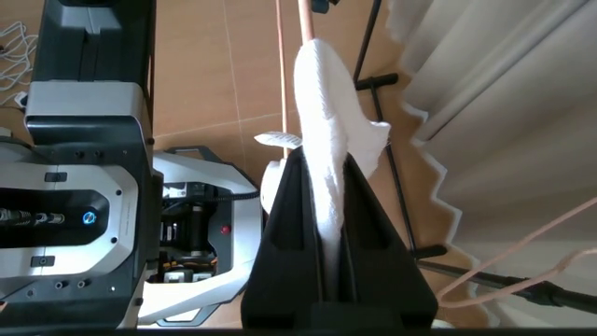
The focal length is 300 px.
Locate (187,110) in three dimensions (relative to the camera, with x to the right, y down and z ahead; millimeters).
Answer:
(-487, -259, 1346)

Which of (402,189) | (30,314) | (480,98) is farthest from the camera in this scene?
(402,189)

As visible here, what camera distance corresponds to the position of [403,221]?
123.9cm

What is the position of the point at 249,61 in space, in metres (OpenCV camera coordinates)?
(-0.216, -0.494, 1.382)

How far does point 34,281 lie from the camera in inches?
14.05

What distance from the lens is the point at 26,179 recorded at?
358 millimetres

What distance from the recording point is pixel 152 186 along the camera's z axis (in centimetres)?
43.9

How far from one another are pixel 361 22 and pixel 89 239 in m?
1.45

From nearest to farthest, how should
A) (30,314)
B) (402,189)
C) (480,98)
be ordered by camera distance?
(30,314)
(480,98)
(402,189)

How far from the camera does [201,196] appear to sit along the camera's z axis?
1.03 metres

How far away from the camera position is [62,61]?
405mm

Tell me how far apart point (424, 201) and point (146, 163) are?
1125 mm

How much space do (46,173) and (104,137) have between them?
0.259ft

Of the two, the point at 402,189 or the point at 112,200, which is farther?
the point at 402,189

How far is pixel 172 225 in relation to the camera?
3.293 ft

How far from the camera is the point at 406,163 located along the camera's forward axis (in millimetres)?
1285

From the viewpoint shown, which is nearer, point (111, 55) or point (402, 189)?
point (111, 55)

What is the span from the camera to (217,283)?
38.72 inches

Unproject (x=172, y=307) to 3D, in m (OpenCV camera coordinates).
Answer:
(-0.403, 0.452, 0.964)

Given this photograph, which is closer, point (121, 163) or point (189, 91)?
point (121, 163)

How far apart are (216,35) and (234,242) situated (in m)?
0.98

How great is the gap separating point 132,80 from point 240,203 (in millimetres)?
665

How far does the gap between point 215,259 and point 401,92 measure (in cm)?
104.2
